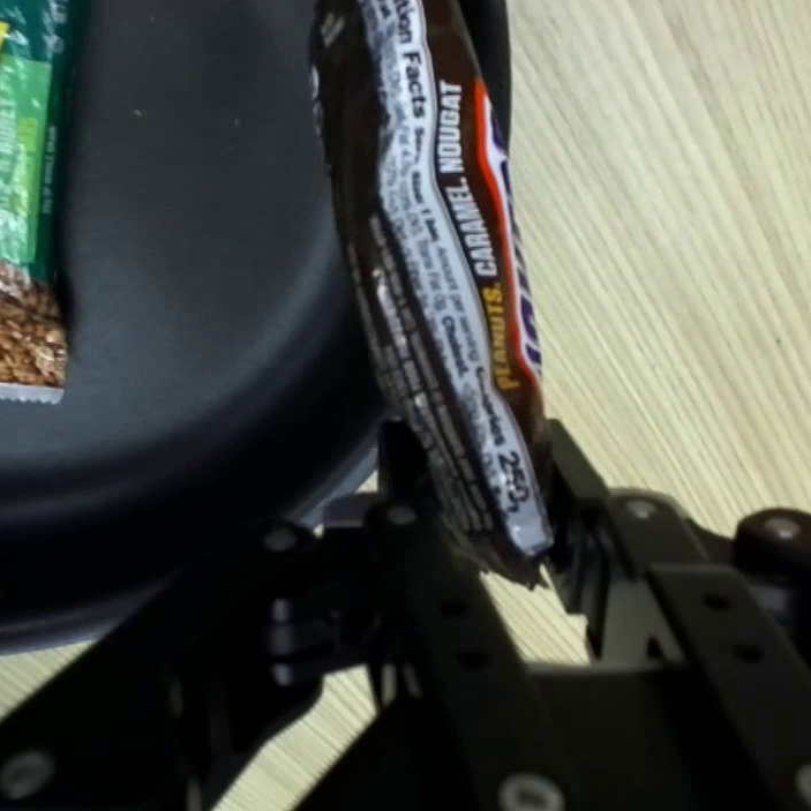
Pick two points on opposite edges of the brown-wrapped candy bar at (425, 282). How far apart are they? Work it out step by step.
Actual span ≈ 2.8 cm
Edge pixels: (358, 296), (523, 264)
Span in the image = √((523 - 358)² + (296 - 264)²) = 168 px
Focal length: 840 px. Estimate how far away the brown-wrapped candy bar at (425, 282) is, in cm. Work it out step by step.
Depth = focal length · actual span / span in the image = 840 · 2.8 / 168 = 14.0 cm
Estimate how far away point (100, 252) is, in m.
0.26
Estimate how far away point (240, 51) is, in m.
0.24
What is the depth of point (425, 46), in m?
0.13
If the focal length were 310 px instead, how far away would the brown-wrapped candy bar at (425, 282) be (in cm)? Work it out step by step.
Depth = focal length · actual span / span in the image = 310 · 2.8 / 168 = 5.2 cm
